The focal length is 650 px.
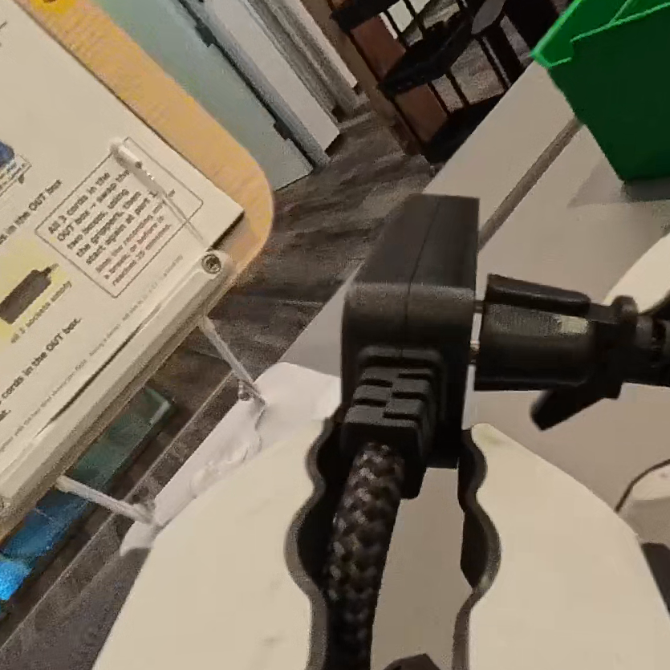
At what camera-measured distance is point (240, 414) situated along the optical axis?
59.9 cm

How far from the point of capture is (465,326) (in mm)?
119

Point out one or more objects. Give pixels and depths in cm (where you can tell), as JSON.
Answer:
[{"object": "braided cord", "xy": [360, 554]}, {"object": "power strip", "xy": [423, 270], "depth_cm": 12.9}]

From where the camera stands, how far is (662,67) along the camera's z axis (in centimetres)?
36.3

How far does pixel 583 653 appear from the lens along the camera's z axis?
67 millimetres

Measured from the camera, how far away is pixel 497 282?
0.474 ft

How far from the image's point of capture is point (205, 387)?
3111 mm
